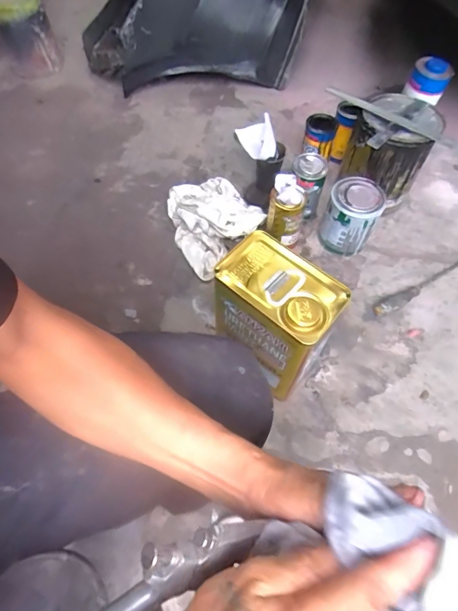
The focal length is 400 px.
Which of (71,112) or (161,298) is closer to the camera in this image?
(161,298)

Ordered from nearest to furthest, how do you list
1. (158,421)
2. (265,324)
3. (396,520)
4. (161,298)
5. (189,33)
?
(396,520) < (158,421) < (265,324) < (161,298) < (189,33)

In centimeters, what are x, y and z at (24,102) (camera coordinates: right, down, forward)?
(-60.6, -59.9, 114.2)

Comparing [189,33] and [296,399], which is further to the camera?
[189,33]

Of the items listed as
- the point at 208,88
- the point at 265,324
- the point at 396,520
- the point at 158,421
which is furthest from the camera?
the point at 208,88

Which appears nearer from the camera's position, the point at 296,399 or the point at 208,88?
the point at 296,399

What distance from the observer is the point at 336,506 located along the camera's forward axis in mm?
254

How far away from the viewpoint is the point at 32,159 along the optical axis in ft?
3.370

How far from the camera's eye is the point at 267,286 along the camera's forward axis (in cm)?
53.0

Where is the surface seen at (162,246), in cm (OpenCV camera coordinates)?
(-14.5, -13.0, 87.0)

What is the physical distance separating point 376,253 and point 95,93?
3.009 ft

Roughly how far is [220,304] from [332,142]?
1.626ft

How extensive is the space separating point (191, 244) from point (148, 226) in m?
0.128

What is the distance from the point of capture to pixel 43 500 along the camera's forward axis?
38.3 centimetres

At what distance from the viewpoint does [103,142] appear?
103.7cm

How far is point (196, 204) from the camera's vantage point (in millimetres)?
845

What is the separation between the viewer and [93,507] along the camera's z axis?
39.0cm

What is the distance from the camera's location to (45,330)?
353mm

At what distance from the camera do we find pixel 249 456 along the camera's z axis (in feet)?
1.104

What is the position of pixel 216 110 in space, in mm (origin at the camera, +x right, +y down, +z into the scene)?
(-34, -541, 1074)

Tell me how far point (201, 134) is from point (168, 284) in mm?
473

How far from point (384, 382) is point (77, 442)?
1.751 ft

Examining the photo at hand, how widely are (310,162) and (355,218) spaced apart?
15.7 centimetres
